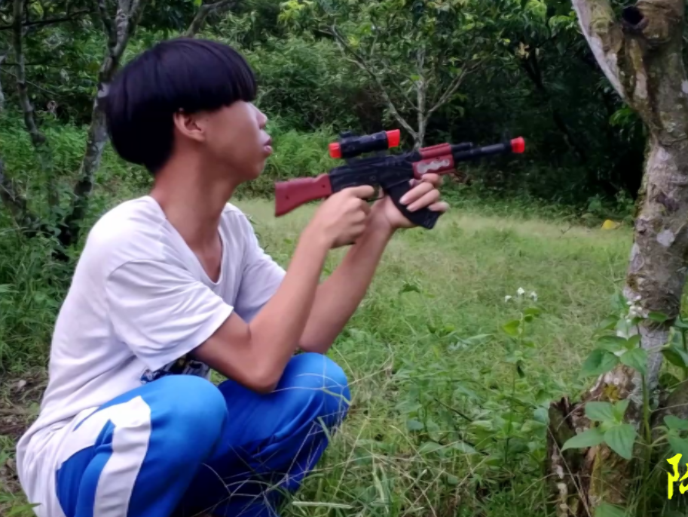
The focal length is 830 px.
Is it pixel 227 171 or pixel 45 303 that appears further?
pixel 45 303

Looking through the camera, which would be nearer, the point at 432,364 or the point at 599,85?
the point at 432,364

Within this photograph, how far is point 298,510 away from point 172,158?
0.78m

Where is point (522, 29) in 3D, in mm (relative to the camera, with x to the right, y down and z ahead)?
(1916, -2459, 8931)

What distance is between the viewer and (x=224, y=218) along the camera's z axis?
1.77m

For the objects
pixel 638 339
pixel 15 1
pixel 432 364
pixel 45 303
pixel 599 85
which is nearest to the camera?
pixel 638 339

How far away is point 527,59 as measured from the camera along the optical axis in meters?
10.7

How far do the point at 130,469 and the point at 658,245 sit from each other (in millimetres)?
1021

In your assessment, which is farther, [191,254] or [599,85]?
[599,85]

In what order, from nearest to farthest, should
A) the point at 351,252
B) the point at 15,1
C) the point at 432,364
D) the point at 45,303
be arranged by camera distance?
the point at 351,252 → the point at 432,364 → the point at 45,303 → the point at 15,1

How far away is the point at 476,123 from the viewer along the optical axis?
12025 millimetres

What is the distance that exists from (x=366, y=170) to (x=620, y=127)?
844cm

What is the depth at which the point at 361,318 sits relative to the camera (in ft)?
11.1

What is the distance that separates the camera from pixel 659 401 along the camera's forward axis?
1597 millimetres

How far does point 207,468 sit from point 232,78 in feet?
2.47

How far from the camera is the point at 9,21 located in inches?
268

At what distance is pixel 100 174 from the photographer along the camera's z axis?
861cm

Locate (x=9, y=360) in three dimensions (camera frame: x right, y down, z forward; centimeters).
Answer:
(-124, 38, 302)

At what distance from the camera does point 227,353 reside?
1445 mm

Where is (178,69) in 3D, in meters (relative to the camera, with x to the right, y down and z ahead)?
(-0.30, -0.34, 1.51)

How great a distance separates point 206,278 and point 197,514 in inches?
19.2

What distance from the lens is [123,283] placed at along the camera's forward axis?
1.44 metres

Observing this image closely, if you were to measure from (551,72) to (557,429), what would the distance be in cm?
1006
